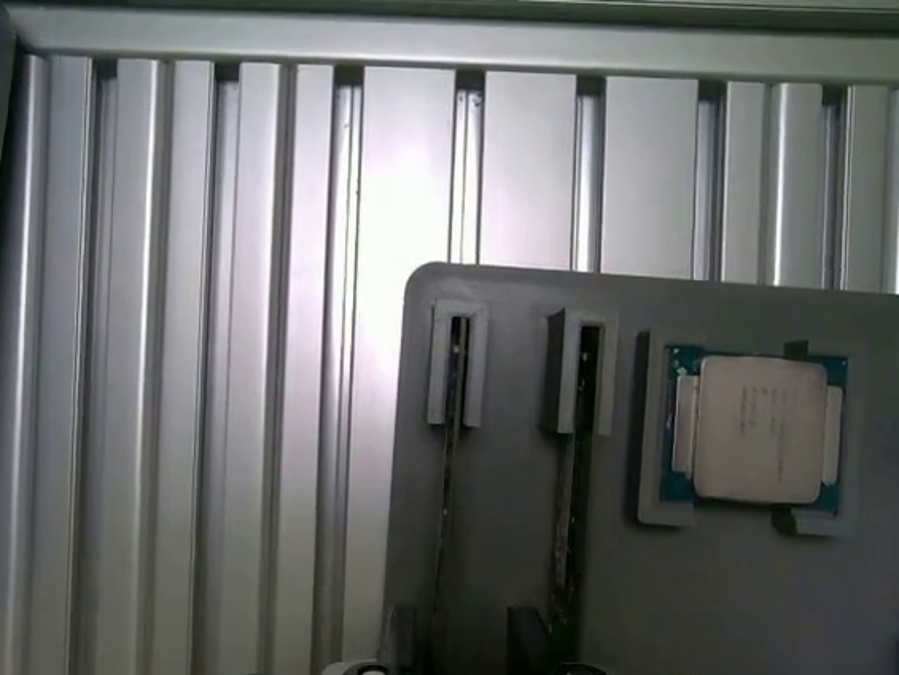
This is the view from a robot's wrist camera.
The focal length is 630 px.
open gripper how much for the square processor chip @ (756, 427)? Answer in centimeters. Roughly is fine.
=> 4 cm
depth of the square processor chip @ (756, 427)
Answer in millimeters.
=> 180 mm
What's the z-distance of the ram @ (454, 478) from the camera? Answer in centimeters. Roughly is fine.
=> 19 cm
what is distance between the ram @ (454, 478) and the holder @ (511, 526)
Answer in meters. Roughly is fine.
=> 0.02 m
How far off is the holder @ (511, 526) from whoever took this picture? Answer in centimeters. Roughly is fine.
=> 19 cm
